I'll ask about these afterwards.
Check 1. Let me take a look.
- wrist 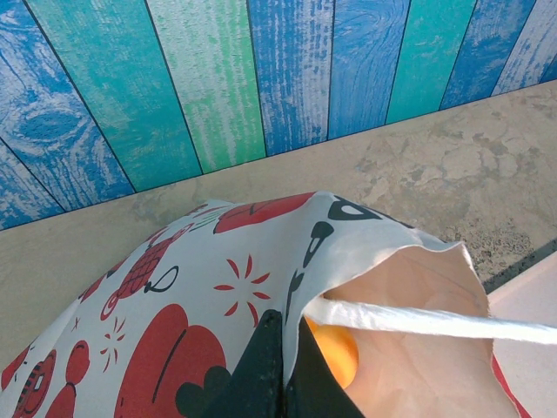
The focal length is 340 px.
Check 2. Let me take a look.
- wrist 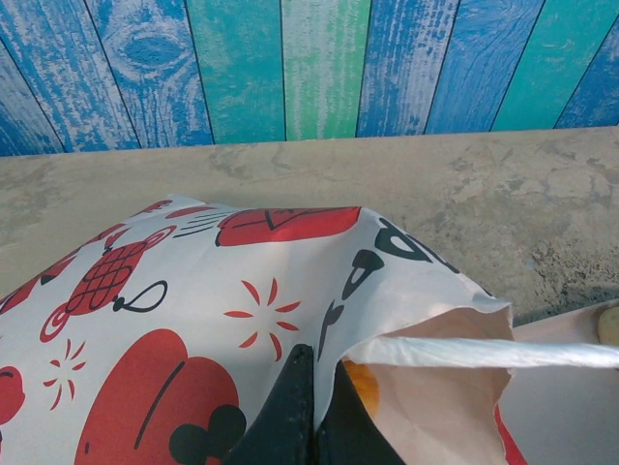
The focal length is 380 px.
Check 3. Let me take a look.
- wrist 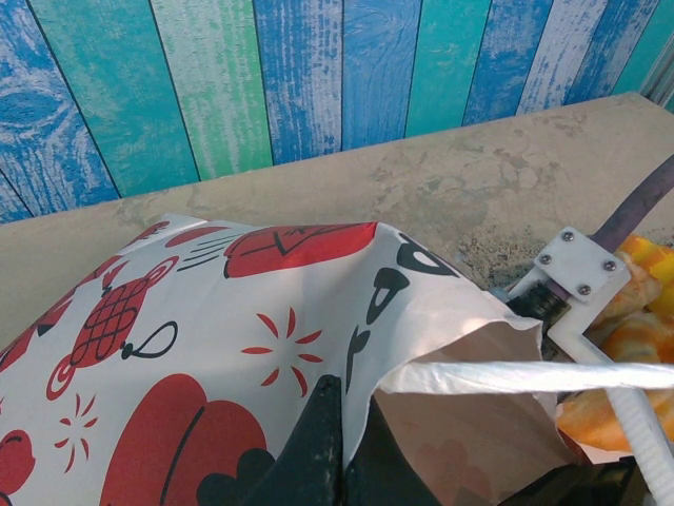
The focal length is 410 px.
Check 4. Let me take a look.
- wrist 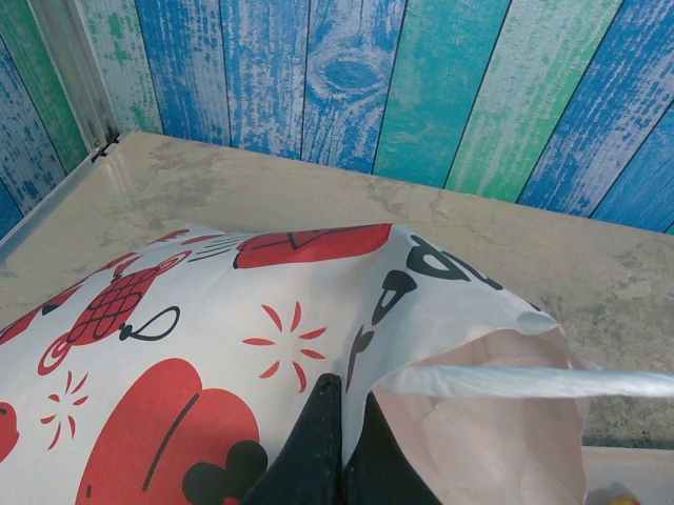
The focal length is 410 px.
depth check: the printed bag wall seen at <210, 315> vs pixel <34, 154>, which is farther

pixel <34, 154>

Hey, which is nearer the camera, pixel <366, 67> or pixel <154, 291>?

pixel <154, 291>

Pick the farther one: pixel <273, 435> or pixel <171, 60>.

pixel <171, 60>

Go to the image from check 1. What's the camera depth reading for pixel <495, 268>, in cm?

35.6

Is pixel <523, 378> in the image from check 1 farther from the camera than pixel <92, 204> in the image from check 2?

No

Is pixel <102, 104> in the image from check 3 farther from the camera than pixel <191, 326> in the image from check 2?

Yes

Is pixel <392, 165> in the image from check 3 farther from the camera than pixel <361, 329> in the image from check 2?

Yes

